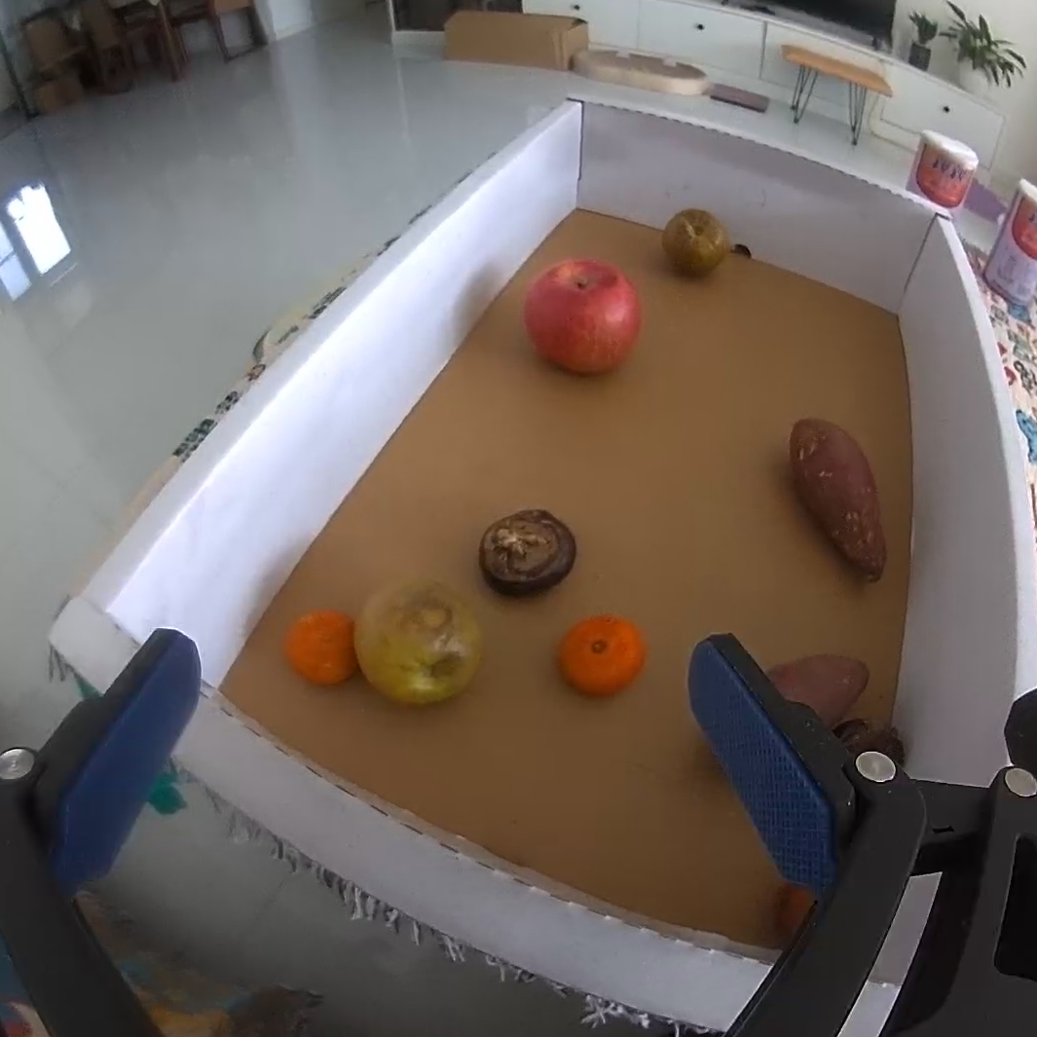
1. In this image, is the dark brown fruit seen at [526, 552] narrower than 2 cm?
no
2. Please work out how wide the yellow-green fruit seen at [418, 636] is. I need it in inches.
1.8 in
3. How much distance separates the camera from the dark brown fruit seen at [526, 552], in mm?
250 mm
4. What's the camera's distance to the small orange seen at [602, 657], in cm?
21.9 cm
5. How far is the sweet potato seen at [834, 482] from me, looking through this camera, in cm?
24.8 cm
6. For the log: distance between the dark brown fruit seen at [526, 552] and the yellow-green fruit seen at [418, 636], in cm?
6.4 cm
